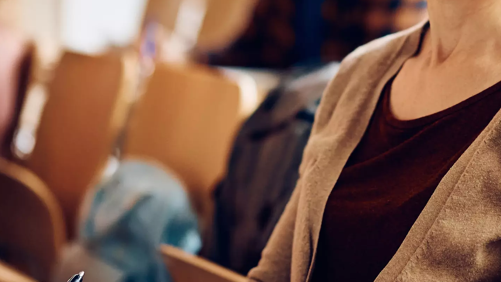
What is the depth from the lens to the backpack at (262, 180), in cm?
221.5
